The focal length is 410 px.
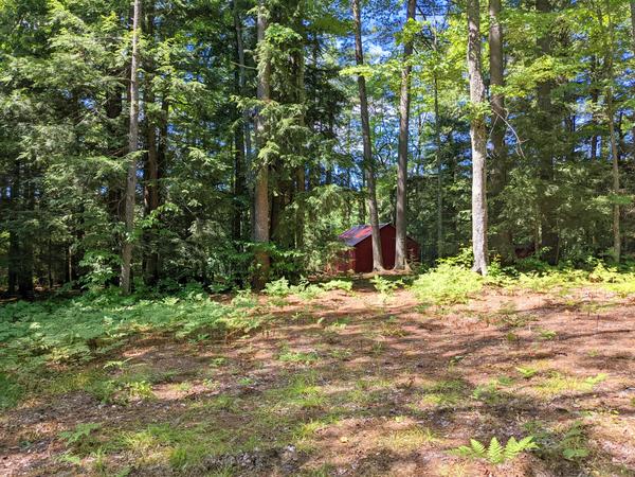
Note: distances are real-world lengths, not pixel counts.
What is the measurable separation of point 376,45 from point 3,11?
14.3m

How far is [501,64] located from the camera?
10.6 meters

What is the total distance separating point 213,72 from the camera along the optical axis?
11883mm

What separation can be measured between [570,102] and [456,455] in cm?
1616

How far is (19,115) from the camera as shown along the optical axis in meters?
10.9

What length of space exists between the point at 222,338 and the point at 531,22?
33.4ft

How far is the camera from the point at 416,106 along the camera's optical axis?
25.2 metres

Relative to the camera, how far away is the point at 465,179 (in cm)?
1908

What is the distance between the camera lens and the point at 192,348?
591 cm

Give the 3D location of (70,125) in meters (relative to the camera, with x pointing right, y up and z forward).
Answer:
(-6.17, 2.81, 10.30)

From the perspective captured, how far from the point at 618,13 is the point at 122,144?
14.4 meters

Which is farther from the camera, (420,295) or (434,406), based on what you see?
(420,295)

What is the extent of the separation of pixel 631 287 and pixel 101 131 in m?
11.8

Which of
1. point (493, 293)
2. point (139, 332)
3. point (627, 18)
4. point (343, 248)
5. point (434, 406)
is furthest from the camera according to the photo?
point (627, 18)

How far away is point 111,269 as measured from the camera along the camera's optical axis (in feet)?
33.3

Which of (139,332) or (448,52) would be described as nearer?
(139,332)

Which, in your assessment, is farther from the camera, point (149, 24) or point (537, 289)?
point (149, 24)

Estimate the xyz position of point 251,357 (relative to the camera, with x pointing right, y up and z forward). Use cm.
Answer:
(-84, -152, 526)

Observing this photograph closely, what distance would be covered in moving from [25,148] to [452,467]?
11.7 meters

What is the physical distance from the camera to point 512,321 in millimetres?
5926

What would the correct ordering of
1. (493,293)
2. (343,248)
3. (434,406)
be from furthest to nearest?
(343,248)
(493,293)
(434,406)

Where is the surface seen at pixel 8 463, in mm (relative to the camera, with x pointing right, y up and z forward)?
(-2244, -1636, 3000)

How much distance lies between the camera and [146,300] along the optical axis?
9.64m
